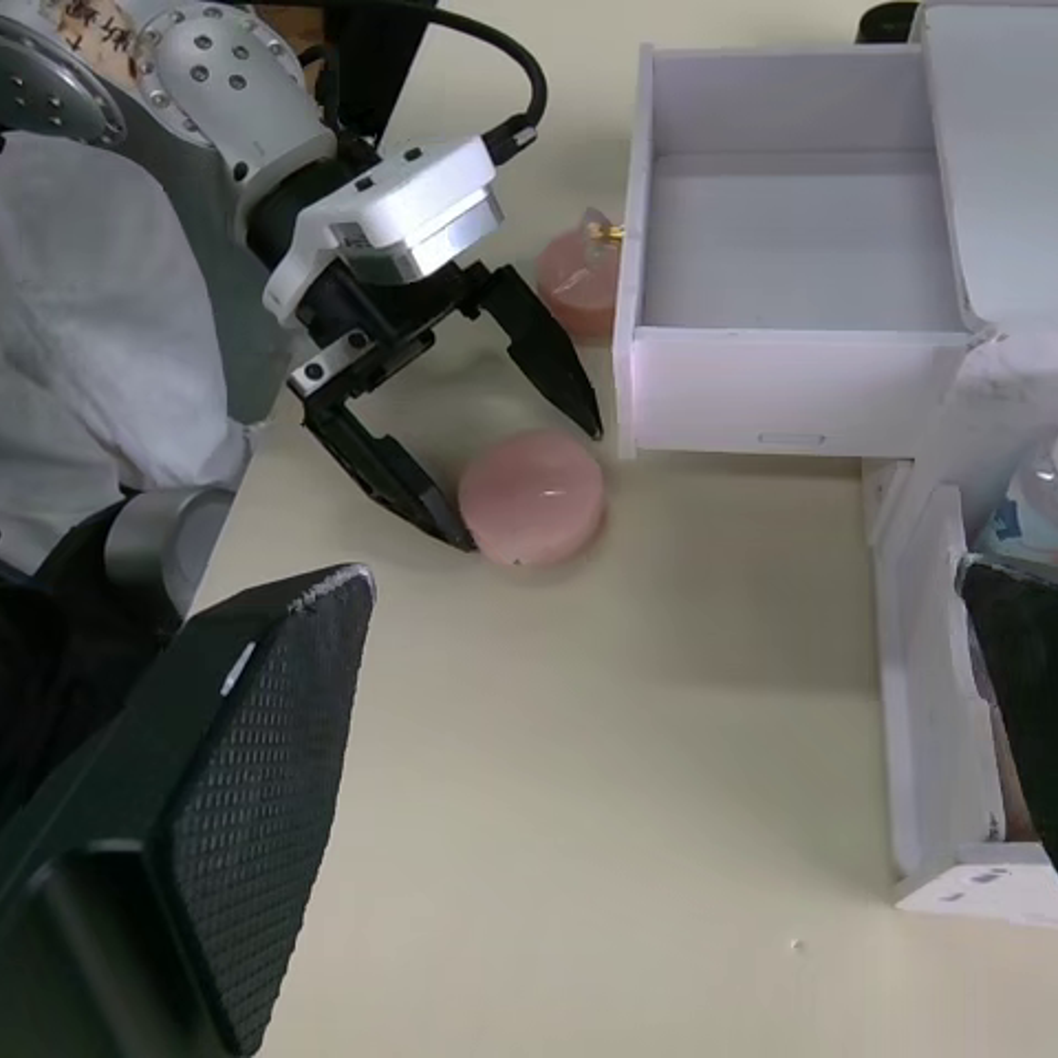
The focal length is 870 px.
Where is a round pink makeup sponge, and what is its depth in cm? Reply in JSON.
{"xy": [534, 490], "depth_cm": 32.3}
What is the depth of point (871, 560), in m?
0.312
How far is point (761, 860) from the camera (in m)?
0.258
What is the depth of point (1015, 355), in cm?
21.5
